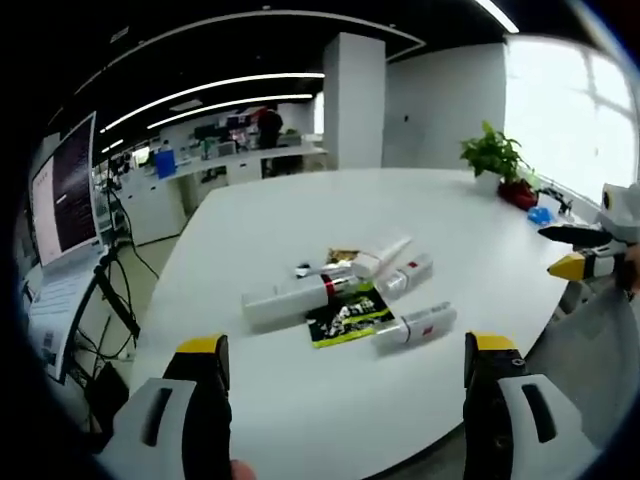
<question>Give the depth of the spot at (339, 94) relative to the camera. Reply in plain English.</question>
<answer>I'd say 218.3 cm.</answer>
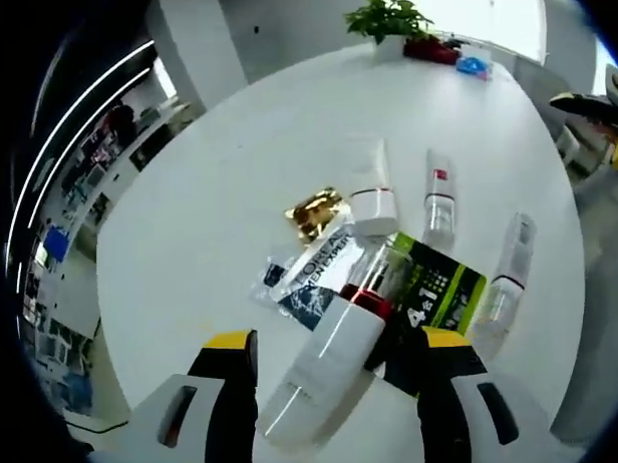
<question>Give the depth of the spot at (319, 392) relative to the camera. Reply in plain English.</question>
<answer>I'd say 10.3 cm.</answer>
